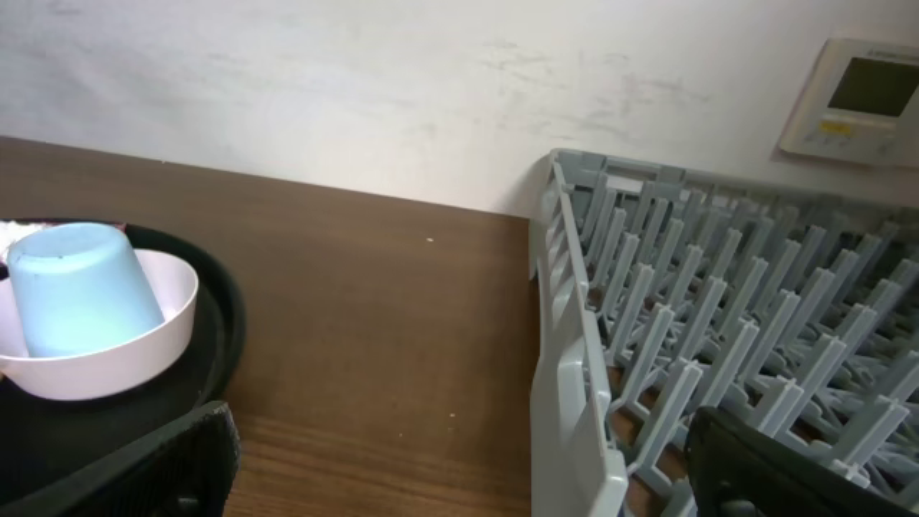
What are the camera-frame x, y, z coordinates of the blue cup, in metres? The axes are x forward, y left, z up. (0.258, 0.206, -0.028)
